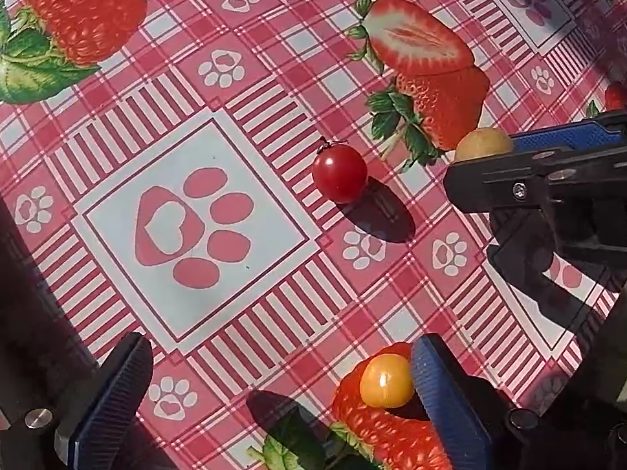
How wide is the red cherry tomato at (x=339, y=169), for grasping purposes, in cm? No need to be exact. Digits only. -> 2
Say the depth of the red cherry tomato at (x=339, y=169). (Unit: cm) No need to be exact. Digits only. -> 14
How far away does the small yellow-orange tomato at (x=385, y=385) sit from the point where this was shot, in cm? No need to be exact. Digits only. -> 14
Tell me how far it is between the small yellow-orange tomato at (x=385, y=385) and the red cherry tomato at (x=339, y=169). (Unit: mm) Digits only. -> 83
